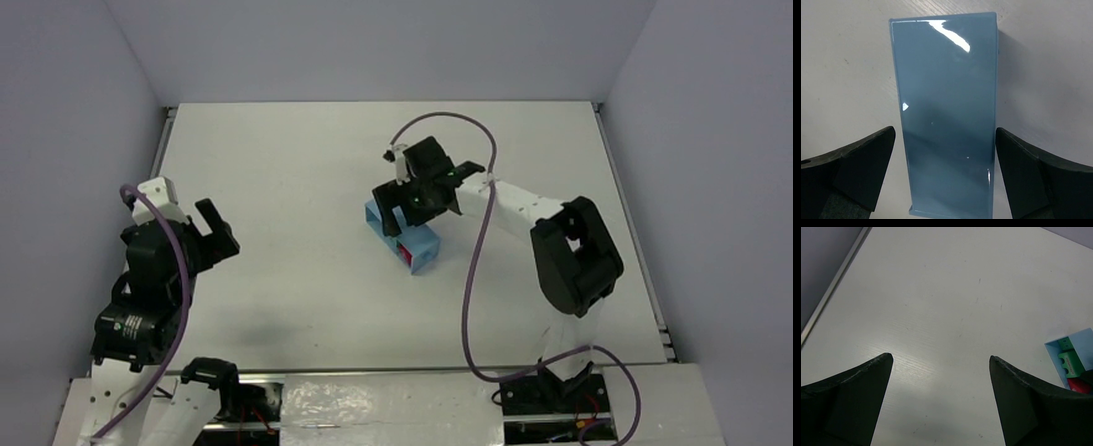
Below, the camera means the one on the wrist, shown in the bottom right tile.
(1) Which way must you shift to be aligned with the green block at (1070, 364): left or right?
Solution: Right.
(2) How far forward along the gripper's axis does the green block at (1070, 364) sit relative to the gripper's fingertips? A rough figure will do.
Solution: ~13 centimeters.
(3) From the wrist camera view, how far is the tray at (1074, 339) from the fingertips? A rough figure will do.
Solution: ~35 centimeters.
